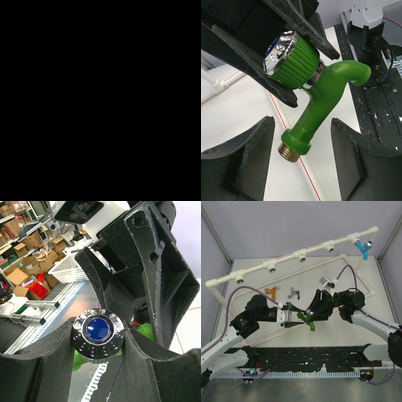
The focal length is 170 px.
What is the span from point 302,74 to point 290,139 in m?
0.053

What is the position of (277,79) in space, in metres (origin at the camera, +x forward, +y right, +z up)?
(0.116, -0.017, 0.015)

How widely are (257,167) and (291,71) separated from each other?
0.210 feet

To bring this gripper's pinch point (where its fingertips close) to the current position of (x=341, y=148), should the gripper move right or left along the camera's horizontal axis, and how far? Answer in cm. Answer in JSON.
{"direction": "right", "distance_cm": 2.6}

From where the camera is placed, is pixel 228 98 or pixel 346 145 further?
pixel 228 98

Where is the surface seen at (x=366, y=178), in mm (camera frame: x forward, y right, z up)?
(65, 26, -32)

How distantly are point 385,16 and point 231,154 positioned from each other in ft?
2.326

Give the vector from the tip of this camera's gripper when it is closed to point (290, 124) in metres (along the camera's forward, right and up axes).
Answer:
(0.353, -0.033, -0.053)

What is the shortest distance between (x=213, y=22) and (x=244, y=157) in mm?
107

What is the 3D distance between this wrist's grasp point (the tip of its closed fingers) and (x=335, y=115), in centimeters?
33.1

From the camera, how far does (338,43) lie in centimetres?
61.8

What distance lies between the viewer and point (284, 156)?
134 millimetres

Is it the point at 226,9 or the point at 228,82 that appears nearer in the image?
the point at 226,9

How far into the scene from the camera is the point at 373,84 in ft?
1.505

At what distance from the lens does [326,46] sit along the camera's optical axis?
10.9 centimetres

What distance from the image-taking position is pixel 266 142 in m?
0.123

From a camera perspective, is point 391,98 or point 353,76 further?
point 391,98

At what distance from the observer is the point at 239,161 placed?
0.073 meters

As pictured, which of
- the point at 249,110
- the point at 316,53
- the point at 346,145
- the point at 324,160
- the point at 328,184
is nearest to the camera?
the point at 346,145

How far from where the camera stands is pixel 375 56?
0.461 meters

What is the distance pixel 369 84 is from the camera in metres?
0.464

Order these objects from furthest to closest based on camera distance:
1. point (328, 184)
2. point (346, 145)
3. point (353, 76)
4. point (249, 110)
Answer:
point (249, 110) → point (328, 184) → point (353, 76) → point (346, 145)

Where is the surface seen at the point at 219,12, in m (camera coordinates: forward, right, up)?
(0.122, -0.060, 0.065)

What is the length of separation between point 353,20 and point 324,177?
386 mm

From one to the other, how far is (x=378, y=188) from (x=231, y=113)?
633 millimetres

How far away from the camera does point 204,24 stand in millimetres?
122

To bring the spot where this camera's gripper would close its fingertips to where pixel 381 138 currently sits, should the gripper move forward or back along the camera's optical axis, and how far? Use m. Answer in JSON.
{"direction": "forward", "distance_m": 0.237}
